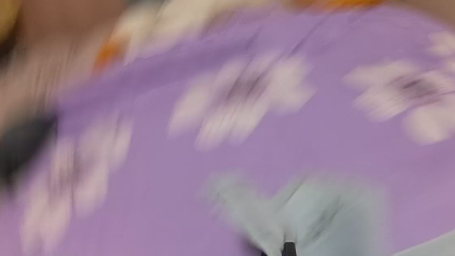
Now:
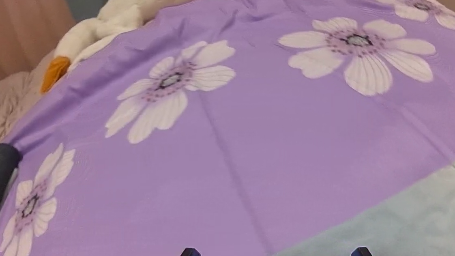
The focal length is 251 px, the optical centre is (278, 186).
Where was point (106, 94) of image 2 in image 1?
[169, 84]
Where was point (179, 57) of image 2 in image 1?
[251, 65]
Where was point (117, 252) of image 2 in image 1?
[186, 241]
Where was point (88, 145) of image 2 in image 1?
[149, 129]
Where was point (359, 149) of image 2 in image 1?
[421, 189]
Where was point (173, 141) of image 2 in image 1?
[251, 147]
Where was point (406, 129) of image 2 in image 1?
out of view
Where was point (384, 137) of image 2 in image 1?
[440, 182]
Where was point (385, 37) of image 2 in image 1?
[442, 89]
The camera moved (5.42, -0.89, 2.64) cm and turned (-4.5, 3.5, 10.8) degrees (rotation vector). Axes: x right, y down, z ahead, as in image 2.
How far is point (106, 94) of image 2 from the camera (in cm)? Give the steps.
In image 1: (169, 84)
Lens distortion: too large to triangulate
Depth ≈ 38.2 cm
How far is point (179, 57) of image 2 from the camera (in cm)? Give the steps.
In image 1: (251, 65)
Lens distortion: too large to triangulate
Depth ≈ 38.8 cm
